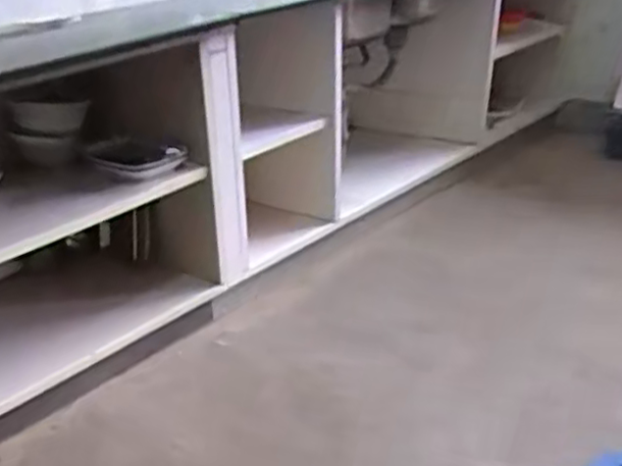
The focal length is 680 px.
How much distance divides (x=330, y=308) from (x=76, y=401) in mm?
724

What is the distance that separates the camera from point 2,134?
5.704 feet

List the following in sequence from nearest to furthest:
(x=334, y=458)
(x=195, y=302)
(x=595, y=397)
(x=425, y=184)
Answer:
(x=334, y=458) → (x=595, y=397) → (x=195, y=302) → (x=425, y=184)

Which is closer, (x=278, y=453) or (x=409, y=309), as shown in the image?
(x=278, y=453)

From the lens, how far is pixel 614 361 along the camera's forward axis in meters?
1.72

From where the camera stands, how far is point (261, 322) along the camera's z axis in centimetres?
183.6

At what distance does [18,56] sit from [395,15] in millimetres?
1229

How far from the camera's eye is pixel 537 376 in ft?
5.60

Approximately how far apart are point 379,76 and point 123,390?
1.57m

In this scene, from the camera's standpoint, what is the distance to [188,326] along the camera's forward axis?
6.013 feet

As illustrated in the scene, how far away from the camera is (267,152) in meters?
2.00

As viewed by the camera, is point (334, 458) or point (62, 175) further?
point (62, 175)

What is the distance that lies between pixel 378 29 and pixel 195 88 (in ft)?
3.28

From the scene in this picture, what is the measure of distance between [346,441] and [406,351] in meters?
0.41

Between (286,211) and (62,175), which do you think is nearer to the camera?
(62,175)

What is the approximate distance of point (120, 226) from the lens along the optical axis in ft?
6.44

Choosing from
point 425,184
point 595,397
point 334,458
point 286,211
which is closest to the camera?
point 334,458

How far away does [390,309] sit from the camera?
6.217 ft

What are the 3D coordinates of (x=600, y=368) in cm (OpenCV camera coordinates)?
(65.3, 32.3, 170.2)

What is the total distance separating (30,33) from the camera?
1.74 m

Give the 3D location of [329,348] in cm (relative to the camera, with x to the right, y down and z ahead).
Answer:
(4.5, 29.3, 174.0)

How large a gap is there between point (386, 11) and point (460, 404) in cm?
130.9

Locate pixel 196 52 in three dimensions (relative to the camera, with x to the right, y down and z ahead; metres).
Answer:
(-0.259, -0.395, 1.561)
